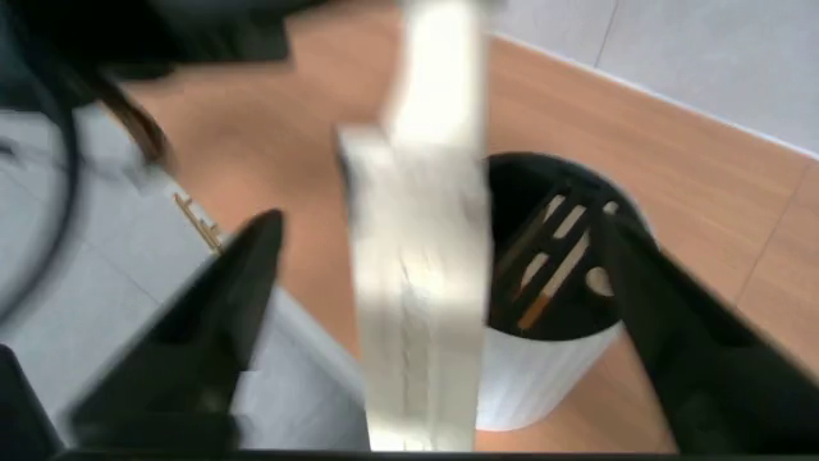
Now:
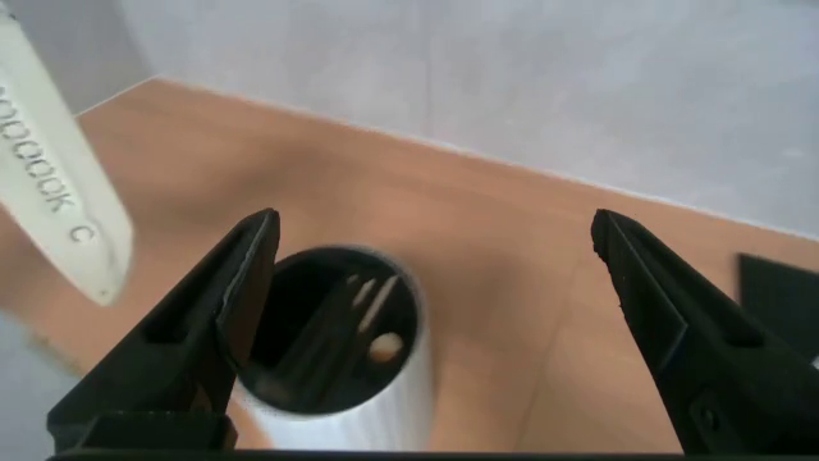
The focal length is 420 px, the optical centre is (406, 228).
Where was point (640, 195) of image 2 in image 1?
out of view
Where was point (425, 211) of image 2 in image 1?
[585, 147]
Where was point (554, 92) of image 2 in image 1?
[809, 22]
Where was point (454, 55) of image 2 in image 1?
out of view
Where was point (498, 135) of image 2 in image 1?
[697, 72]
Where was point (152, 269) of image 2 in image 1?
[295, 152]
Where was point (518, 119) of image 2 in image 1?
[735, 55]
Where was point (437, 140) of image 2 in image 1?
[611, 69]
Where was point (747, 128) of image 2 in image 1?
out of view
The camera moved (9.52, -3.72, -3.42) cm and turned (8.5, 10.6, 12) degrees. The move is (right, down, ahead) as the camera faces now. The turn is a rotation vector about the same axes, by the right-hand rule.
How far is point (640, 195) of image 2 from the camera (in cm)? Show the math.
Match in image 1: out of view, so can't triangulate
Depth ≈ 67.4 cm
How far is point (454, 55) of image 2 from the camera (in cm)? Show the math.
Match in image 1: out of view, so can't triangulate
Depth ≈ 66.5 cm
